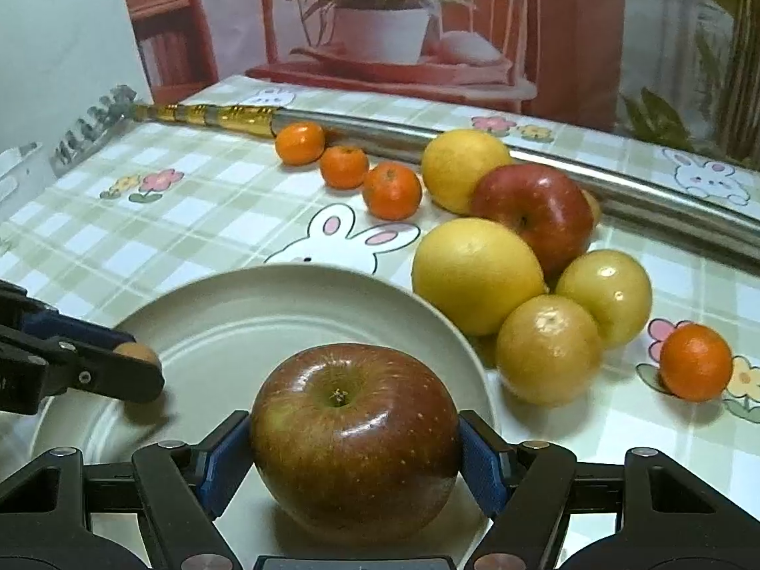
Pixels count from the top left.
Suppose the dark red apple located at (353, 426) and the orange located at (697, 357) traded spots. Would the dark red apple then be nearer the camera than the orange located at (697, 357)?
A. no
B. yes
A
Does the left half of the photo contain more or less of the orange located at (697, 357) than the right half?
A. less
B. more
A
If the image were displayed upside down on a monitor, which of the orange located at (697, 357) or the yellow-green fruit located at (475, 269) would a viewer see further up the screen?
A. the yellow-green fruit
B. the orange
B
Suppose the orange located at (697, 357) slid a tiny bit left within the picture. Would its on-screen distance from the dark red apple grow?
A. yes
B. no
B
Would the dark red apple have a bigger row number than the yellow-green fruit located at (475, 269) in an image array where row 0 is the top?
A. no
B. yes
B
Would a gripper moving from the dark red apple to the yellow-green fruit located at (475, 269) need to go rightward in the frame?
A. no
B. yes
B
